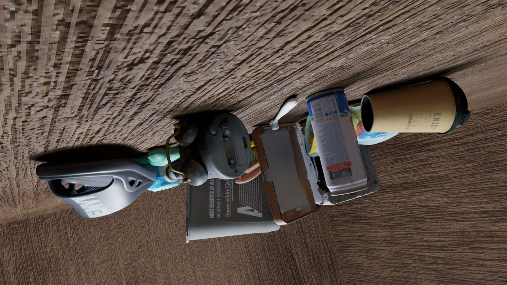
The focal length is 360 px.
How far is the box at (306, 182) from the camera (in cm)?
71.3
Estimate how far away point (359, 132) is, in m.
0.63
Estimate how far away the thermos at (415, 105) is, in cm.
57.5
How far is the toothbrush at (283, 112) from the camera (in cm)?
53.6
